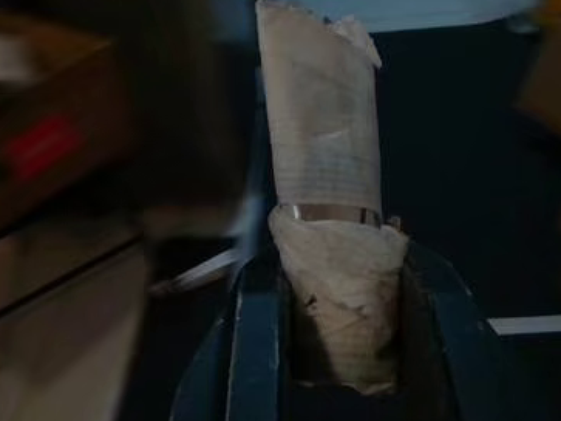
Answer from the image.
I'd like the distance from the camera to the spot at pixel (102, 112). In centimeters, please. 90.1 centimeters, roughly.
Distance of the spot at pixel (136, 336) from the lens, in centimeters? The depth is 113.4 centimeters.
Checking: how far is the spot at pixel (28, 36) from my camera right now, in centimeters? 98.4 centimeters, roughly.
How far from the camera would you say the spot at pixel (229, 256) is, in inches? Close to 49.1 inches.
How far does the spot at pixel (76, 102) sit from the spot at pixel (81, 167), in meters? Somewhere around 0.096 meters.
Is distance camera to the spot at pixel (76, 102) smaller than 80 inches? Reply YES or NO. YES
